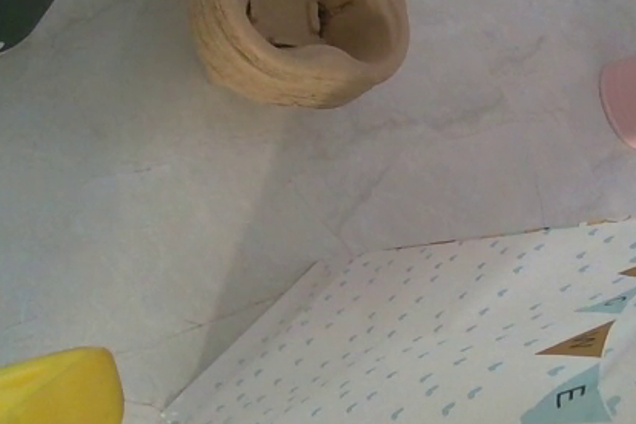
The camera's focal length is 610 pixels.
Are you pointing at the patterned paper at 569,367 closely enough that the miss is under 5 centimetres? Write 1 for yes and 0 for no.
1
